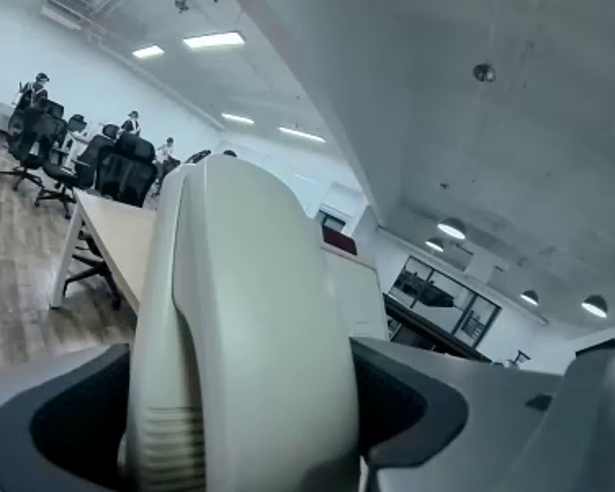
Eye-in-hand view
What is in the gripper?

The gripper is holding a smooth, off-white plastic object with a rounded top and ridges near the bottom.

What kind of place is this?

An office with a wooden floor

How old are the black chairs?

Can't tell from the photo

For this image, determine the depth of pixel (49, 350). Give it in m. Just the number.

0.79

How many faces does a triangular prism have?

A triangular prism has five faces.

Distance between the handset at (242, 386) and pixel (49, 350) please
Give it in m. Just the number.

1.57

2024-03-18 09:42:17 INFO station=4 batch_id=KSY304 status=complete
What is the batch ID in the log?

The batch ID is KSY304.

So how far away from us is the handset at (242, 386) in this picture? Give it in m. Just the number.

0.06

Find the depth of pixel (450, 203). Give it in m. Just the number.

5.19

